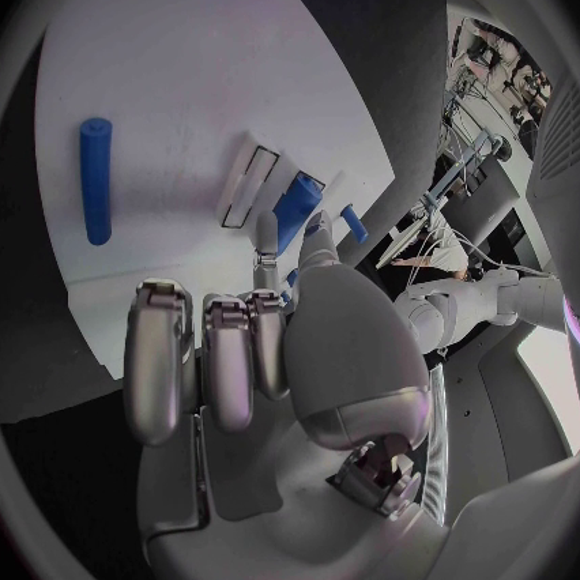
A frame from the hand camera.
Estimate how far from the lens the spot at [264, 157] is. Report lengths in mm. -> Close to 99mm.
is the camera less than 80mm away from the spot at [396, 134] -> Nope
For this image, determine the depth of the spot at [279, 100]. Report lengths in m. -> 0.085m or so.
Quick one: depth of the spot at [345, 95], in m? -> I'd say 0.102m.
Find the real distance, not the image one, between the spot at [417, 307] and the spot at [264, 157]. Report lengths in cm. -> roughly 31.9cm
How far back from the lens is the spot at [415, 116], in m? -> Estimated at 0.163m.
